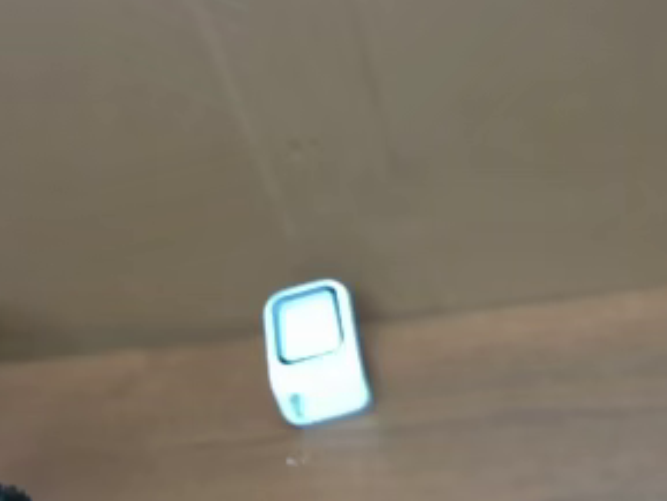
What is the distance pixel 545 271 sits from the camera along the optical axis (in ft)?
2.55

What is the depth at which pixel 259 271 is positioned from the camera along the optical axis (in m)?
0.86

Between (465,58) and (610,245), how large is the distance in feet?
0.81

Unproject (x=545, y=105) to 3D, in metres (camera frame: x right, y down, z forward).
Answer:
(0.195, -0.133, 0.670)

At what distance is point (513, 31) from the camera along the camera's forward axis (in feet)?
2.09

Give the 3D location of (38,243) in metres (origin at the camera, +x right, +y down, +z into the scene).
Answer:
(-0.348, -0.008, 0.917)

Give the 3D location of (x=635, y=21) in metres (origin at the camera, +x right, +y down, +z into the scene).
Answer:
(0.255, -0.192, 0.610)

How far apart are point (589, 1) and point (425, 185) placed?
9.19 inches

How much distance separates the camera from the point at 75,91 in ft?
2.54

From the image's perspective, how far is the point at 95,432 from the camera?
0.87 meters

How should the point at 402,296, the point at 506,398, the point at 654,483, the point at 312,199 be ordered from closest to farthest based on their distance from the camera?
the point at 654,483
the point at 506,398
the point at 312,199
the point at 402,296

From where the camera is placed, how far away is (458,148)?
71.7 centimetres

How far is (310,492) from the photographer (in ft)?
2.27

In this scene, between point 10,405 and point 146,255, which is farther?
point 10,405

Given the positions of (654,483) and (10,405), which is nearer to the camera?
(654,483)

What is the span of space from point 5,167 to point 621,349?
0.68 m

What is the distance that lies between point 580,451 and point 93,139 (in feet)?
1.88

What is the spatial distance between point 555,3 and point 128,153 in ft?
1.50

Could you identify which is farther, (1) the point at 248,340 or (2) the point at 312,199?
(1) the point at 248,340

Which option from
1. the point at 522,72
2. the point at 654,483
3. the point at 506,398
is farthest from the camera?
the point at 506,398

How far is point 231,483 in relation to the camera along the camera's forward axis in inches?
28.90

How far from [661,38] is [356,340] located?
394 millimetres

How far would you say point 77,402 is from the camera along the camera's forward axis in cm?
93.0
